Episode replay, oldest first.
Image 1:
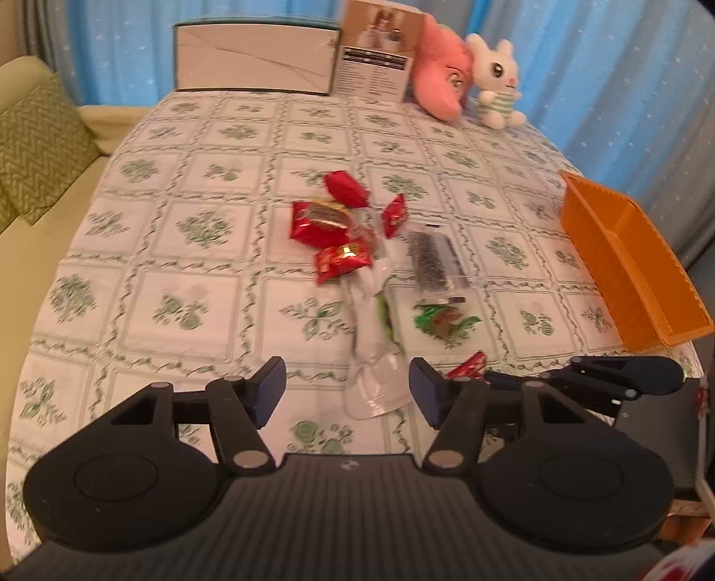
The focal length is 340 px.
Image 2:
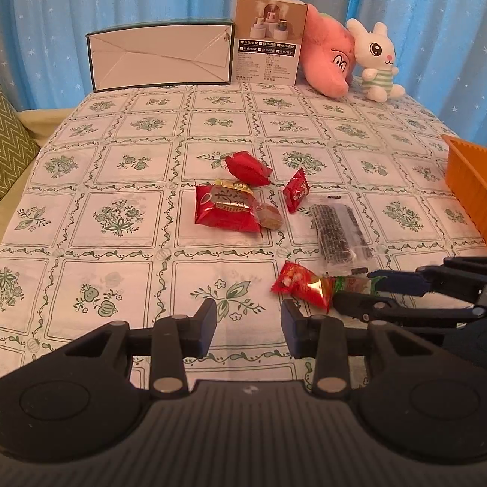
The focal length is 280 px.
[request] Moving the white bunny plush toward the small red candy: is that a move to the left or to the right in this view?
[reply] left
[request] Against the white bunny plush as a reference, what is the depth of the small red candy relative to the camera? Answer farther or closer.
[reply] closer
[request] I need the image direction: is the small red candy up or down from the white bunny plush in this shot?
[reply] down
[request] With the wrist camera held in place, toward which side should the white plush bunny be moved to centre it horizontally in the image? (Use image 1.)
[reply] left
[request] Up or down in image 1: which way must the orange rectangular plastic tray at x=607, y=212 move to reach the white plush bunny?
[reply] up
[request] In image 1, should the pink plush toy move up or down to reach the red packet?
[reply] down
